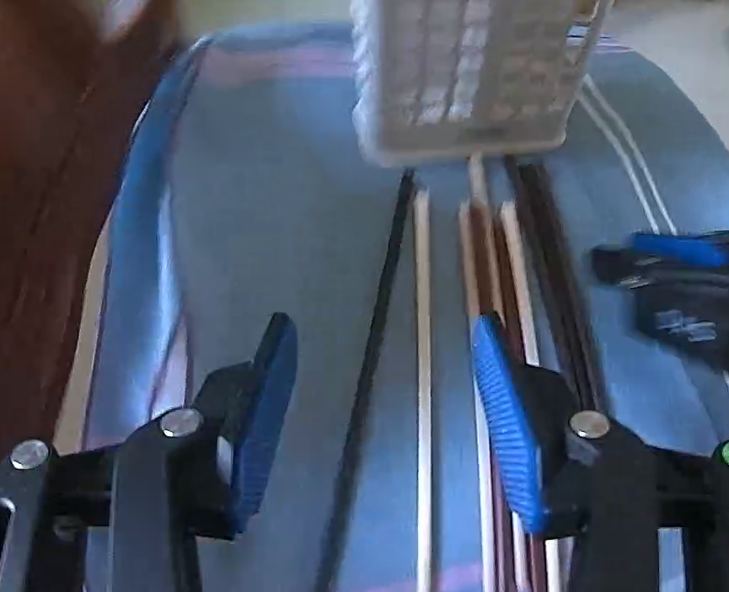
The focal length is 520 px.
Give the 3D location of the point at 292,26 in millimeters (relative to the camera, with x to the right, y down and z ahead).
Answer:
(-51, -181, 315)

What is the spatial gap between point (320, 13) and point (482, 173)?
1.045 m

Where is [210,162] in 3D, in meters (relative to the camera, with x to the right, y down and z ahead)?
(-0.078, -0.065, 0.245)

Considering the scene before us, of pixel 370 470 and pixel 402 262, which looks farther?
pixel 402 262

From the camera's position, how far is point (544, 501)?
67mm

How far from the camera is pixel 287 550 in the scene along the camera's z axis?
0.174 m

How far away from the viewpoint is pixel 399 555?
176mm

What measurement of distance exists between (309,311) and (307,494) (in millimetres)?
79

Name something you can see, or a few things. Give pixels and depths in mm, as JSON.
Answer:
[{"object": "white slotted utensil basket", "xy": [473, 17], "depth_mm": 205}, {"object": "blue striped cloth", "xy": [270, 204], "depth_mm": 245}]

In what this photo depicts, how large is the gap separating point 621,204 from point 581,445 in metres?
0.228

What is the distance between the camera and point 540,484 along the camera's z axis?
0.070 m

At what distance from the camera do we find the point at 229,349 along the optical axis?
0.681 ft

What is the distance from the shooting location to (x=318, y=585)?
6.63 inches

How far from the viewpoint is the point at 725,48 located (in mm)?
1176

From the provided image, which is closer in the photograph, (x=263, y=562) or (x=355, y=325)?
(x=263, y=562)

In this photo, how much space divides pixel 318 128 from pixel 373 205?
59 mm

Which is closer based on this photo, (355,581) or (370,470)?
(355,581)

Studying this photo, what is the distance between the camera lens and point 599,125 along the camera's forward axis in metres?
0.290
